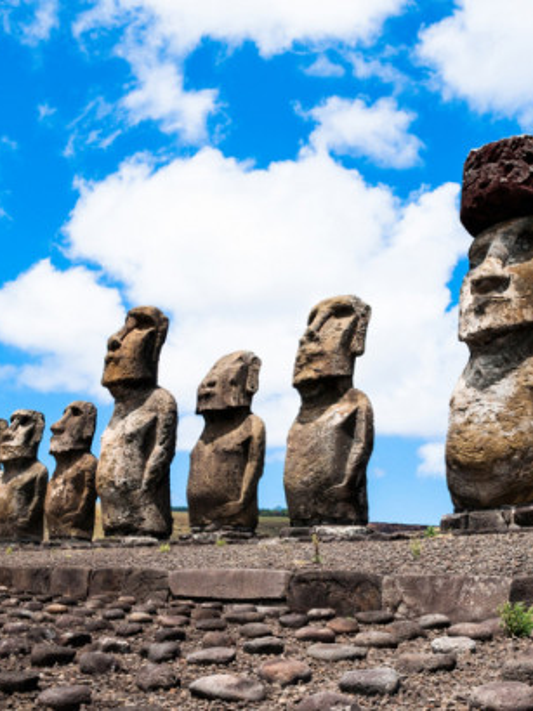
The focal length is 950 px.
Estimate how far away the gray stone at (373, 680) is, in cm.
402.7
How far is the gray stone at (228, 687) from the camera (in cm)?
427.7
